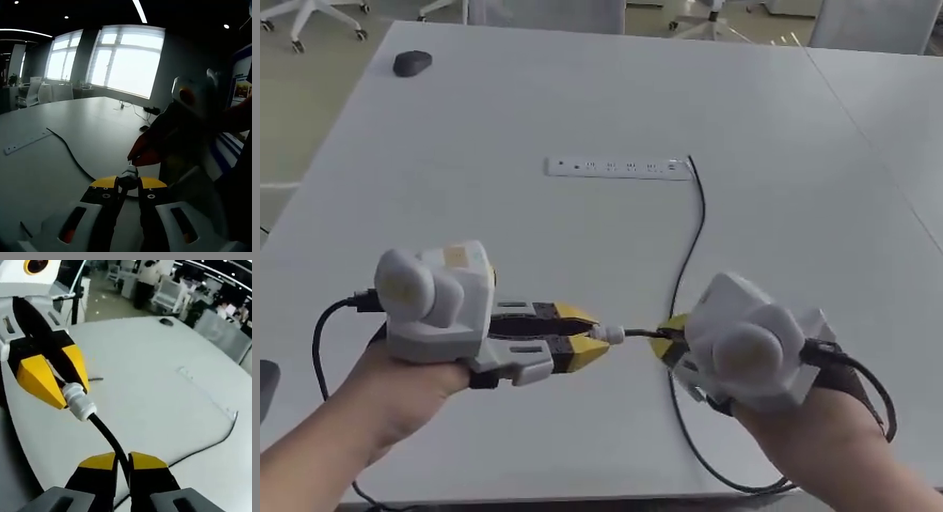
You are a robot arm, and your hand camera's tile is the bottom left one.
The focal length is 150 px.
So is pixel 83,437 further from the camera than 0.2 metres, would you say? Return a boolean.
True
